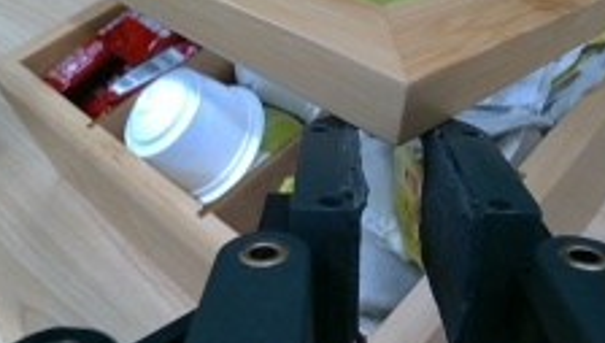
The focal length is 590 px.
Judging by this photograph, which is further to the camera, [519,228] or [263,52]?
[263,52]

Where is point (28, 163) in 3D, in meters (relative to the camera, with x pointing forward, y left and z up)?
(0.333, 0.150, 0.005)

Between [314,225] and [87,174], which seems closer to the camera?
[314,225]

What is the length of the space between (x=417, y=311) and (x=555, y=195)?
0.201ft

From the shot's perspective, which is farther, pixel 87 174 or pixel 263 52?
pixel 87 174

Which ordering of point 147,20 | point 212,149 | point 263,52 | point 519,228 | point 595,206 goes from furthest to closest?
point 147,20
point 595,206
point 212,149
point 263,52
point 519,228

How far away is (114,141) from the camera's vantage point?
0.22m

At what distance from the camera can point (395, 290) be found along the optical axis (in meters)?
0.17

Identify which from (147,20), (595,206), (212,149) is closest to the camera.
(212,149)

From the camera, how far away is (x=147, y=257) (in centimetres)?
27.0

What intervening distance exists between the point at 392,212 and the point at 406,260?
0.01 meters

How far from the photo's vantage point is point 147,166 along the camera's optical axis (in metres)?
0.20

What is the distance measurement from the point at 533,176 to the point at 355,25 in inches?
3.92

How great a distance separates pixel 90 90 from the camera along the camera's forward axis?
27.5cm

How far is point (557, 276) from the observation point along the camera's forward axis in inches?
2.58

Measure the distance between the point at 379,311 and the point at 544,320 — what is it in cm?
10.1

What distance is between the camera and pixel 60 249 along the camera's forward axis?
11.29 inches

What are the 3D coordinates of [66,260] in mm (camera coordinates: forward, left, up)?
(282, 109, -41)

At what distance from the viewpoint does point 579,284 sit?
2.52 inches

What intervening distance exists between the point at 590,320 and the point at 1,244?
0.30 m

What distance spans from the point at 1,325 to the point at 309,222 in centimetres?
23.8

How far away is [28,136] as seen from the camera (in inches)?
13.69

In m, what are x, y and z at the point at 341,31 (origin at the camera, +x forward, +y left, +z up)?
(0.096, -0.007, 0.023)
